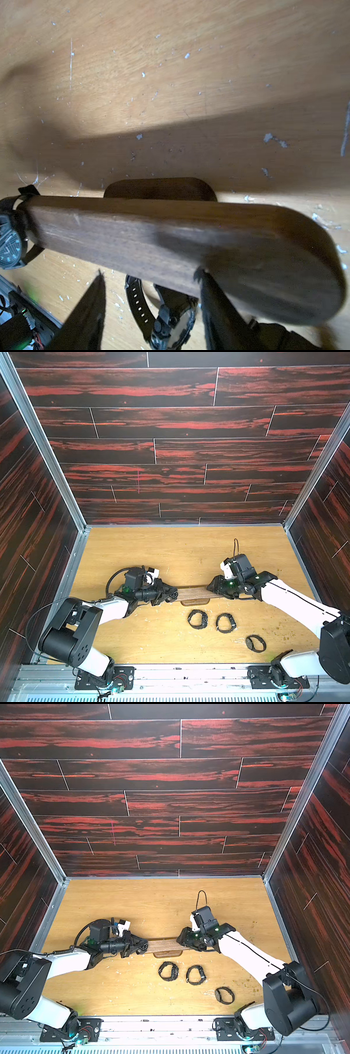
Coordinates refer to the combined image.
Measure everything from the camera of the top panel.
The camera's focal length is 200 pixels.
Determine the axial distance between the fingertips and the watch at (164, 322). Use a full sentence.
The watch at (164, 322) lies ahead of the gripper tips, along the gripper axis, by 33 mm.
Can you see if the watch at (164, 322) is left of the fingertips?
no
